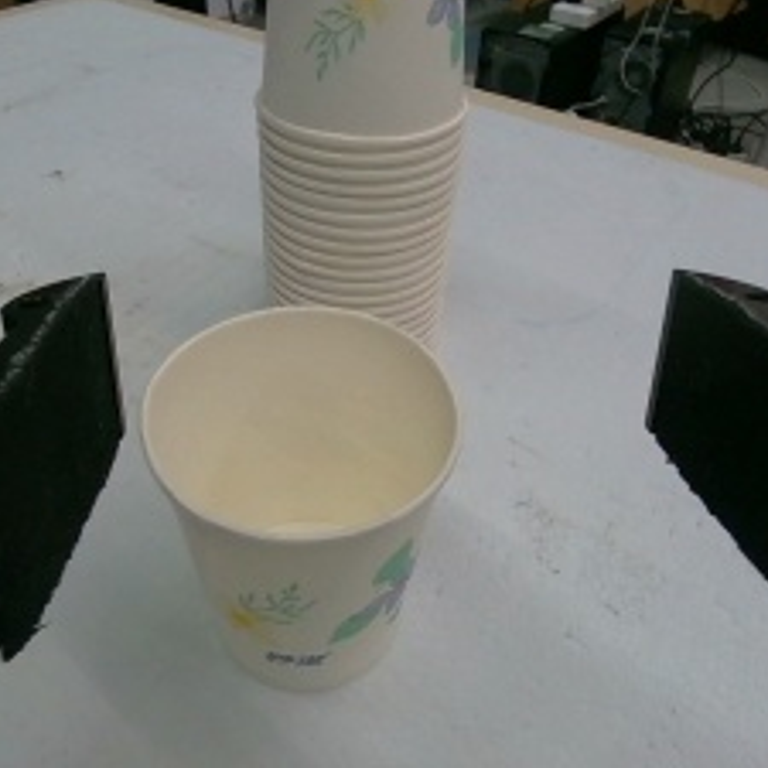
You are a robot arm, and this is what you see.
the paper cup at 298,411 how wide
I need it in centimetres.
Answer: Roughly 6.5 centimetres.
